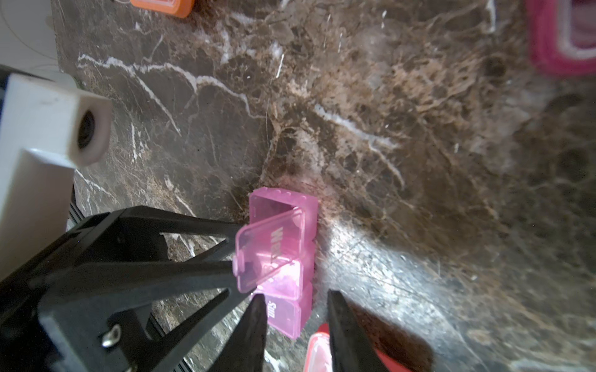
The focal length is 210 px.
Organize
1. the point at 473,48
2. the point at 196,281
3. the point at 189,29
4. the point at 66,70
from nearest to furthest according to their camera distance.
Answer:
the point at 473,48
the point at 196,281
the point at 189,29
the point at 66,70

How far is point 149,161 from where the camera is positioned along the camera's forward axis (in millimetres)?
226

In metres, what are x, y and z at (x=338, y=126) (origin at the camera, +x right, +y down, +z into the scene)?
(0.022, -0.029, 0.112)

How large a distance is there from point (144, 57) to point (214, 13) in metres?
0.101

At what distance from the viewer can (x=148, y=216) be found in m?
0.142

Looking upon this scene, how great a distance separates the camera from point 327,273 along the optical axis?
0.441 ft

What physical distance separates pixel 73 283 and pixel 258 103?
12.0 cm

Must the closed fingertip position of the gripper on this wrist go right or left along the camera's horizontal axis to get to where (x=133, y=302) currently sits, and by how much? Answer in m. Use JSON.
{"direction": "left", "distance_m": 0.071}

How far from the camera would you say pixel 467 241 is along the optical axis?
93mm

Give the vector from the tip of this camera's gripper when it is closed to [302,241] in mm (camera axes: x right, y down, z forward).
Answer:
(2, -21, 22)

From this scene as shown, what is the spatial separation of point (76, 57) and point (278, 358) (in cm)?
41.0

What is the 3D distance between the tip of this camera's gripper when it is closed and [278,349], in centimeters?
11.5

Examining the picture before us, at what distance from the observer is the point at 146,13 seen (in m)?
0.178

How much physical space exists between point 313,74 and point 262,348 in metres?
0.124

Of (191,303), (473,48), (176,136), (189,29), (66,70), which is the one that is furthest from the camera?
(66,70)

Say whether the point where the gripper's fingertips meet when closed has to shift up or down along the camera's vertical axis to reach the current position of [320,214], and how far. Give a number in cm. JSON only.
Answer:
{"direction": "up", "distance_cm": 3.3}

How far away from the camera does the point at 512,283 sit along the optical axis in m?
0.087

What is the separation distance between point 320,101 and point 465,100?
6.4 centimetres

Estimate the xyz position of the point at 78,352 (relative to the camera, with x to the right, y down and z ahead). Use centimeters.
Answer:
(-8.4, 6.1, 8.0)

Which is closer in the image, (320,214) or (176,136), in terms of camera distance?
(320,214)

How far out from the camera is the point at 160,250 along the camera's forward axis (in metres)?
0.148

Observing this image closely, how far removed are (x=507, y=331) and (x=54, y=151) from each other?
0.685ft

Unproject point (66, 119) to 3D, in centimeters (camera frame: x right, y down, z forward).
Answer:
(-9.9, -2.6, 8.9)

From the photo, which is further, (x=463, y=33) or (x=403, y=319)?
(x=403, y=319)

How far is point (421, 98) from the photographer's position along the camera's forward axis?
9.1cm

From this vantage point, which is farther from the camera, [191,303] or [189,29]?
[191,303]

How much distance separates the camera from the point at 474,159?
8.6 centimetres
